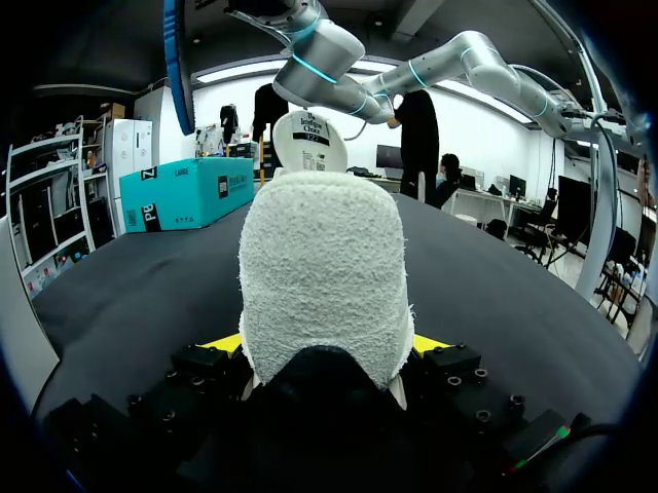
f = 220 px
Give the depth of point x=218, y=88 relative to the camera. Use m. 2.533 m
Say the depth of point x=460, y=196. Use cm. 308.4 cm
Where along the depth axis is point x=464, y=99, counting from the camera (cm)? 251.2 cm
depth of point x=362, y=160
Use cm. 301.2 cm
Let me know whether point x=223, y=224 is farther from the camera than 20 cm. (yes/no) yes
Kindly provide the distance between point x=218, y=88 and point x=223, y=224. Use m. 3.749 m
